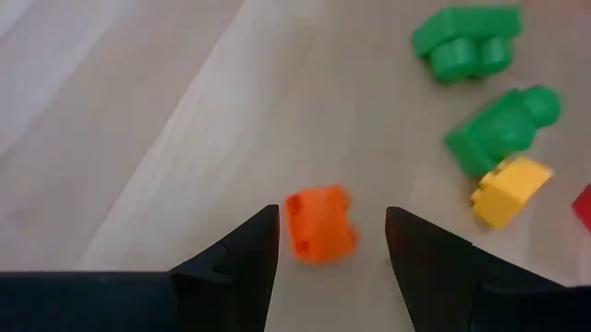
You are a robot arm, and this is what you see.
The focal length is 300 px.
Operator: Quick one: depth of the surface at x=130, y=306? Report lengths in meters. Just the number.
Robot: 0.036
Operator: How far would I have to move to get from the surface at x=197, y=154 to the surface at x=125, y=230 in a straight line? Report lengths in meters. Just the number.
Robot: 0.047
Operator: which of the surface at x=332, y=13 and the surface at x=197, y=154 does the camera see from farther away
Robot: surface at x=332, y=13
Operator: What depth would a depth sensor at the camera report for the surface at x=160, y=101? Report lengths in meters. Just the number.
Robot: 0.149
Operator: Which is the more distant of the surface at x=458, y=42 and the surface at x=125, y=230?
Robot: surface at x=458, y=42
